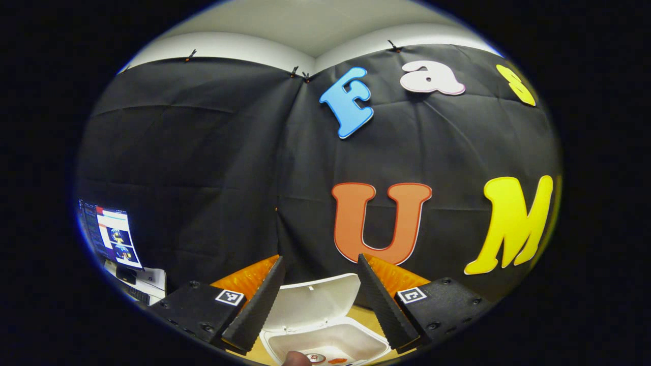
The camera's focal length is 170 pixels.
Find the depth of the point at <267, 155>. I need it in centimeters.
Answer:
Around 63.9 cm.
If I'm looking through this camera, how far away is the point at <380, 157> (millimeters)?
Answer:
Approximately 452 mm.
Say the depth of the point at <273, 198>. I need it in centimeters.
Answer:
It's 65.3 cm away.
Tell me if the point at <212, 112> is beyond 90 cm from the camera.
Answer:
no
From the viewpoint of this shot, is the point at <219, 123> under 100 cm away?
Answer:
yes
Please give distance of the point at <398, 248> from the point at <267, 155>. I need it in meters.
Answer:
Roughly 0.615 m in a straight line.
